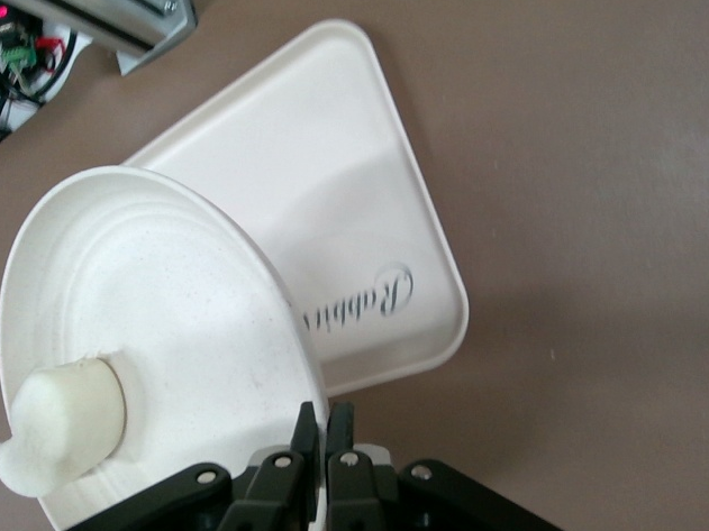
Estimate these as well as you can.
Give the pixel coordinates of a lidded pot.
Not in view.
Point to any tray, then give the depth in mm.
343,188, 276mm
Is a plate in the frame?
Yes.
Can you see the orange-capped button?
No.
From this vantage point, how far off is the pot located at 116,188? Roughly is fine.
Not in frame.
